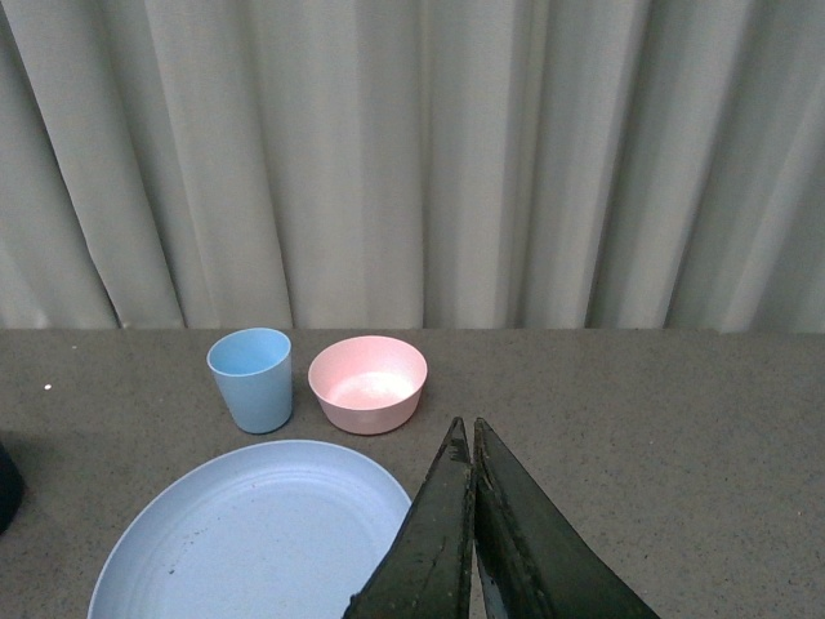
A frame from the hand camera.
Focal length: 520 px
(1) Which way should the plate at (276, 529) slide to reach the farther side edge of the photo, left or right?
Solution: Right.
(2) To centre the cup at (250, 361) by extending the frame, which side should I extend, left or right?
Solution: Left.
